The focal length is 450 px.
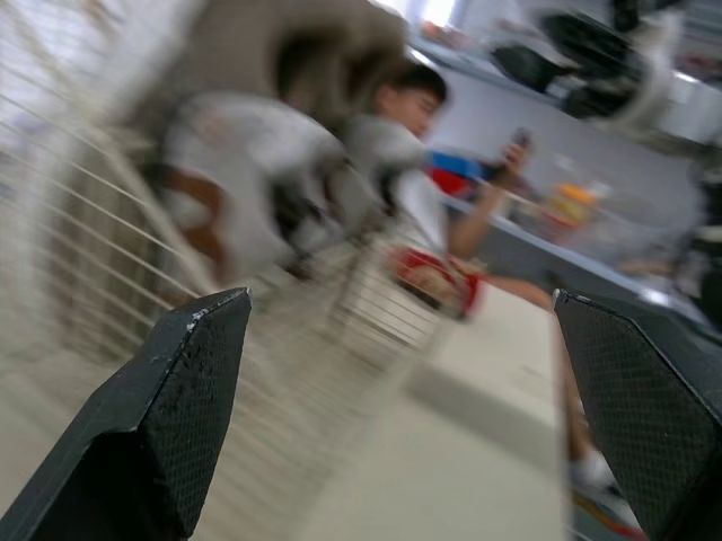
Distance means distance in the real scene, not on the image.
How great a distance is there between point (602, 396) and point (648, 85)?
1.090ft

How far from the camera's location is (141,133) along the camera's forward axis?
0.698 feet

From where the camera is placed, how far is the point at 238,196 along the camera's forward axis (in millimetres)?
185

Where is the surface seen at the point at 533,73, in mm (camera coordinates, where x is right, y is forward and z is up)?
(136, 353, 158)

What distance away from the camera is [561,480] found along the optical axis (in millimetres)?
386

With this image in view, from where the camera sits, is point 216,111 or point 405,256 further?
point 405,256

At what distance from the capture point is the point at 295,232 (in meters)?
0.21

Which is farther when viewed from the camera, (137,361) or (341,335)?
(341,335)

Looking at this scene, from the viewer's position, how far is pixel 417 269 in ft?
2.01

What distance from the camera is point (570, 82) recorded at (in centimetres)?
34.5

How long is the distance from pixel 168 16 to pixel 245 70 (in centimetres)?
4.4

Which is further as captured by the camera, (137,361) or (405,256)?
(405,256)

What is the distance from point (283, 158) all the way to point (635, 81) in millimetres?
288

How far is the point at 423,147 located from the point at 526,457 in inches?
11.34

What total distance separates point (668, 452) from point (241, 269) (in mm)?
164

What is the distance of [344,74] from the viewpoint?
11.89 inches

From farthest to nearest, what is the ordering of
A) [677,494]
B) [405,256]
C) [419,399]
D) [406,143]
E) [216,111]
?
[405,256], [419,399], [406,143], [216,111], [677,494]

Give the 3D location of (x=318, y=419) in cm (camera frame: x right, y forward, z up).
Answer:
(-3.5, 34.3, -11.5)

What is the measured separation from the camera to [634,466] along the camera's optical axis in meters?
0.07

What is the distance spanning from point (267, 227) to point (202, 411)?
12.4cm

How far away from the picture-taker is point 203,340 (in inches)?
2.91

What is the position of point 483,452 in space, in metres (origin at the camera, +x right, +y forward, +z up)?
(0.103, 0.381, -0.157)

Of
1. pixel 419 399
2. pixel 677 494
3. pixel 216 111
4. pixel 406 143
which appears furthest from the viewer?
pixel 419 399
